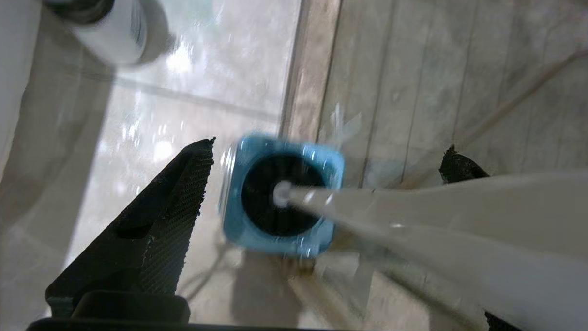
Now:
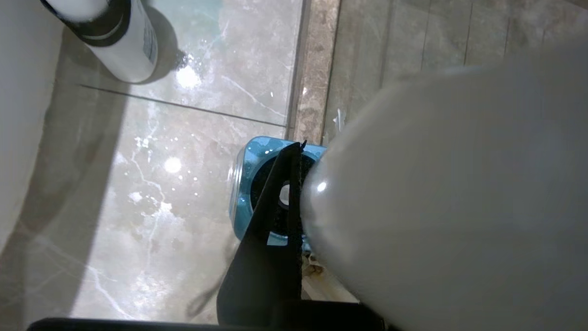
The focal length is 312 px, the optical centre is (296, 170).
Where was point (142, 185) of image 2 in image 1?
[126, 175]
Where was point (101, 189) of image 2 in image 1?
[83, 179]
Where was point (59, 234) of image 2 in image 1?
[37, 225]
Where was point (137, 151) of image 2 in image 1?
[122, 140]
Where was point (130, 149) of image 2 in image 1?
[115, 137]
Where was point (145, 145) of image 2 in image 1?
[131, 133]
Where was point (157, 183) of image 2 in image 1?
[143, 174]
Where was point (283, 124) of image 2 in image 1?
[278, 117]
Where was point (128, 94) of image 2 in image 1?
[114, 78]
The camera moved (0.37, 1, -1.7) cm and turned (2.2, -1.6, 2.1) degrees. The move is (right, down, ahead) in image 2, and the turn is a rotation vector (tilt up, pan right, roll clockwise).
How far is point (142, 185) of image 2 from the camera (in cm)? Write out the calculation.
In image 1: (126, 175)
Lens distortion: small
Corrected for the turn = (126, 175) rotated by (-2.2, 1.6, -2.1) degrees = (137, 193)
Disparity in y = 193 − 185 = 8 px, too small to triangulate
Depth ≈ 42.2 cm
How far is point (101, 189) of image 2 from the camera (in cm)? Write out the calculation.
In image 1: (83, 179)
Lens distortion: small
Corrected for the turn = (83, 179) rotated by (-2.2, 1.6, -2.1) degrees = (96, 198)
Disparity in y = 198 − 189 = 9 px, too small to triangulate
Depth ≈ 40.9 cm
